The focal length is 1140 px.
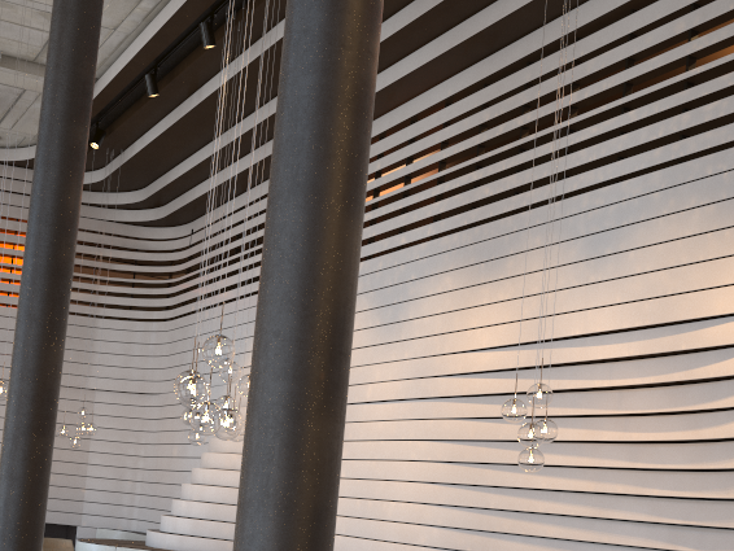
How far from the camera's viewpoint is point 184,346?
15.3 m

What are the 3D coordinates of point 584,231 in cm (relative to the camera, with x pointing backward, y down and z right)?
(-845, -30, 153)

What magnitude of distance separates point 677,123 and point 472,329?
7.93ft

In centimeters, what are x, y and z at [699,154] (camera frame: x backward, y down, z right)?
(-771, -75, 210)

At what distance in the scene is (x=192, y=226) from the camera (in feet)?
53.8

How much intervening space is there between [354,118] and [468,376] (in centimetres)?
531

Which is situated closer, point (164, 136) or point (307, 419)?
point (307, 419)

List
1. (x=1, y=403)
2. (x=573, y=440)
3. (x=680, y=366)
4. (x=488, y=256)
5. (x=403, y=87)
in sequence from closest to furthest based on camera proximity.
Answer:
(x=680, y=366) → (x=573, y=440) → (x=488, y=256) → (x=403, y=87) → (x=1, y=403)

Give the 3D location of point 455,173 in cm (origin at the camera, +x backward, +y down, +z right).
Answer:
(-1028, -88, 76)

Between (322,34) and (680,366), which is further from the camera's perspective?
(680,366)

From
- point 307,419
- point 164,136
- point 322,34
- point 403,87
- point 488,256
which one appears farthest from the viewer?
point 164,136

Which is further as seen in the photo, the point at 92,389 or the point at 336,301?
the point at 92,389

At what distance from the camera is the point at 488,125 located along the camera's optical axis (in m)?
10.1

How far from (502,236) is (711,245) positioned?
2220mm

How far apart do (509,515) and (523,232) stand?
2209 millimetres

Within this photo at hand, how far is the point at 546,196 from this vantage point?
891 cm

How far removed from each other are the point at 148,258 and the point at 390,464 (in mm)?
7657

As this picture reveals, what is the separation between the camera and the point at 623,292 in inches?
314

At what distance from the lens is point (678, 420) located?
771 centimetres

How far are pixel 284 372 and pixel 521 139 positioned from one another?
5.64m

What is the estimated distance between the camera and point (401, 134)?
11.3 metres

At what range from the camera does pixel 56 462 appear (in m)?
15.9

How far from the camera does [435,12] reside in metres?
9.72
